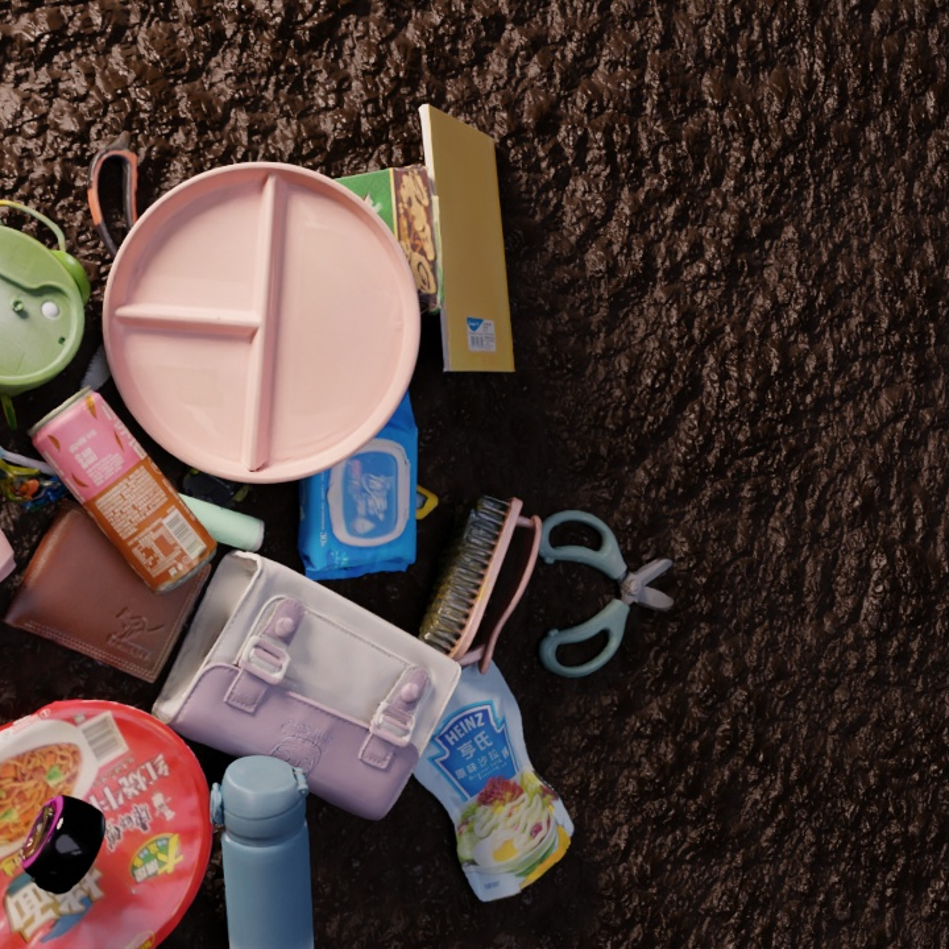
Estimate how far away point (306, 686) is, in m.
0.872
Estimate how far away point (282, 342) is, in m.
0.867
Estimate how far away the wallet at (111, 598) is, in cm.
88.3
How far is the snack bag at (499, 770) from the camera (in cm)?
102.1
